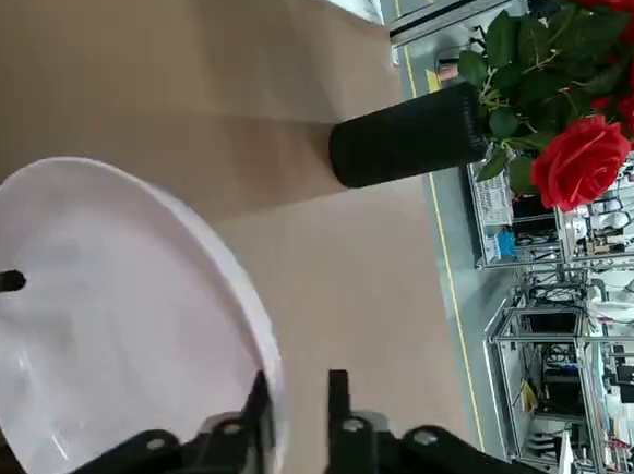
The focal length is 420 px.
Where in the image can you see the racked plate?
(120,303)

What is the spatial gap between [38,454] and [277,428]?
0.138m

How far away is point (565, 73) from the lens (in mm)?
437

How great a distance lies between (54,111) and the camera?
0.966ft

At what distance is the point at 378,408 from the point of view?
1.940 feet

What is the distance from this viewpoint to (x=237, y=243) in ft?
1.365

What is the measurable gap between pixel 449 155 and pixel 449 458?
44.2 cm

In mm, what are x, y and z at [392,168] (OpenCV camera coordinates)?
(96, -88, 535)

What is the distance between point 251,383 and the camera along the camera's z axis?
0.511 ft

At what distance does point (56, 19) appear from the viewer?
11.96 inches

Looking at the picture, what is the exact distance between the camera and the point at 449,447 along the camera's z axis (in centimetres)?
9.6

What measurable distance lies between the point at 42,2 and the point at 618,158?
19.36 inches

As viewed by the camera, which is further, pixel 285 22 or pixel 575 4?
pixel 285 22

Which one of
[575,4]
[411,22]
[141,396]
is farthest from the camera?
[411,22]

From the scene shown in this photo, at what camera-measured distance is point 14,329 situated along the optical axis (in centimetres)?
19.5

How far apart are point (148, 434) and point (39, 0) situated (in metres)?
0.322

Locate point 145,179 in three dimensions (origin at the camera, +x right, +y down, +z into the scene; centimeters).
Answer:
(-13.8, -4.7, 34.4)

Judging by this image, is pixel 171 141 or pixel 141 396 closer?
pixel 141 396
